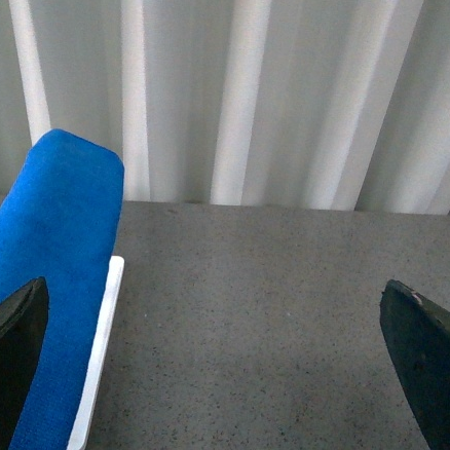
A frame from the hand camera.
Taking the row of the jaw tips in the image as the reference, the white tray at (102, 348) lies below it.
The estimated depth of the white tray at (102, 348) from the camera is 0.418 m.
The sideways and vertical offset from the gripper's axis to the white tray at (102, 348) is 0.081 m to the left and 0.262 m down.
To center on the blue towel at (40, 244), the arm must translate left.
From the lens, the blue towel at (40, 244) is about 0.321 m away.
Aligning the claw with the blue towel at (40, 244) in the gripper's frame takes 0.113 m to the left and 0.114 m down.
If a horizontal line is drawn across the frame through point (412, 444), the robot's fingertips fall above it.
